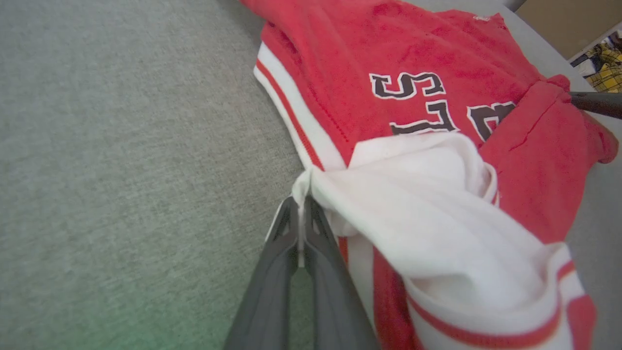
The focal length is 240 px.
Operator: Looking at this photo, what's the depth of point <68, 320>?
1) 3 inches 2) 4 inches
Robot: 1) 3 inches
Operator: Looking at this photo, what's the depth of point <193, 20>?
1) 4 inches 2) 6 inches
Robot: 2) 6 inches
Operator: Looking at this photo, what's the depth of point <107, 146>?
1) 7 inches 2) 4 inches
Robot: 2) 4 inches
